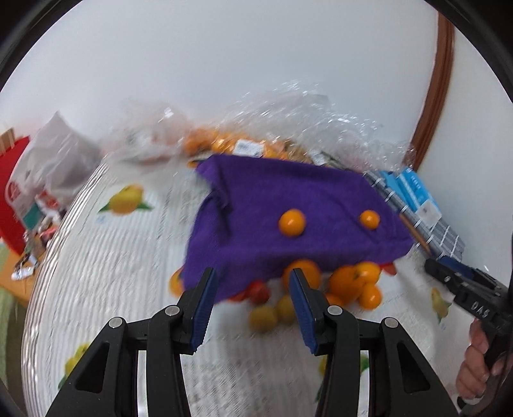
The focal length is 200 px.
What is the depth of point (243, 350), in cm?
15.1
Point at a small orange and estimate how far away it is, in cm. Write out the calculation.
Location: (292, 222)
Endpoints: (278, 222), (305, 222)
Size in pixels = 305 − 278 = 27 px
Physical size ≈ 3.5 cm
Distance = focal length × physical size ÷ size in pixels = 200 × 3.5 ÷ 27 = 25.9 cm
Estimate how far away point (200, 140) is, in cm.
38.9
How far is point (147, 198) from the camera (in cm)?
26.6
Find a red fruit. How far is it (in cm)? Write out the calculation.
Location: (259, 293)
Endpoints: (249, 298), (267, 286)
Size in pixels = √((267 − 249)² + (298 − 286)²) = 22 px
Physical size ≈ 2.0 cm
Distance = focal length × physical size ÷ size in pixels = 200 × 2.0 ÷ 22 = 18.2 cm
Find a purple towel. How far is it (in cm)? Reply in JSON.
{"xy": [236, 236], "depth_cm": 24.1}
